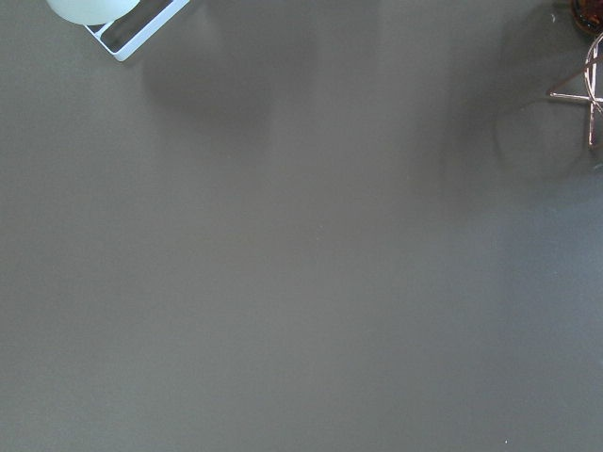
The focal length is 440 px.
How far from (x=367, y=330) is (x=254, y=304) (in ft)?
0.325

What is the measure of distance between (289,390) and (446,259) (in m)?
0.174

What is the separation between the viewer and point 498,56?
0.387 meters

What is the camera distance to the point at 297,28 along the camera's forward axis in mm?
389

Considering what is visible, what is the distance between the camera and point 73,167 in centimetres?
38.2

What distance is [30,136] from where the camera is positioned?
384 mm

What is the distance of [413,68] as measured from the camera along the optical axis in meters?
0.387

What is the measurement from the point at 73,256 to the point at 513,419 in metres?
0.401

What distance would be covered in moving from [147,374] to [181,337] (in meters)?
0.042

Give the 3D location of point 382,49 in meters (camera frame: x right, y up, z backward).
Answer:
(0.072, 0.159, -0.388)

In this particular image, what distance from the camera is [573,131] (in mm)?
383

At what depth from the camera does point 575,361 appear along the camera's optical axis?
37.3cm

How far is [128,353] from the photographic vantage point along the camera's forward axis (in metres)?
0.374

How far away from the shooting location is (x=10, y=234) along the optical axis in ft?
1.243

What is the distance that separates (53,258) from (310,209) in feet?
0.742

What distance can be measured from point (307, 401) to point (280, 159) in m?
0.209

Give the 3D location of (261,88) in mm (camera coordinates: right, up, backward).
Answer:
(-36, 124, -386)

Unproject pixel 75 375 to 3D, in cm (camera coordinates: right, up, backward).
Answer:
(-19.3, -12.5, -37.2)
